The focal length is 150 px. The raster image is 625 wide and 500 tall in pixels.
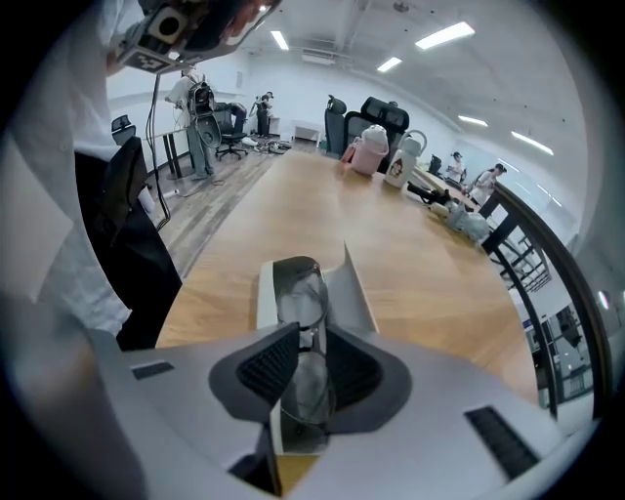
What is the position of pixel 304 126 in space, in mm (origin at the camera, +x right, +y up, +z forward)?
(-324, 3973, 3868)

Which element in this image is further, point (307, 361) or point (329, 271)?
point (329, 271)

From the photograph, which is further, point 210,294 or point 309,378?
point 210,294

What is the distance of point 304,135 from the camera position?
4.096 m

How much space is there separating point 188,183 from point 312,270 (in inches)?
95.47

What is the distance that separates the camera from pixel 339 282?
0.539 feet

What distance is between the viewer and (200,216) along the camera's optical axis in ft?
3.929

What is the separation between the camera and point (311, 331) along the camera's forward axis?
0.125 meters

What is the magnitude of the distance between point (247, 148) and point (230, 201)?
2.427 metres

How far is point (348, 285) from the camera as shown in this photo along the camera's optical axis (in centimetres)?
16.3

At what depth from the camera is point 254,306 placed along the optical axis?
133 millimetres

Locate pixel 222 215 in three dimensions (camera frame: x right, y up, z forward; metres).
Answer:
(-0.893, 0.341, 1.266)

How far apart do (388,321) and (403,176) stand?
523 millimetres

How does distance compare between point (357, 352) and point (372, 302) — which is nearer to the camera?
point (357, 352)

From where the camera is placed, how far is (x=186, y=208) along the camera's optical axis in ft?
4.013

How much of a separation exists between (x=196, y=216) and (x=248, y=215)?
144.3 cm

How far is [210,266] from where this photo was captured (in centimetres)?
14.8
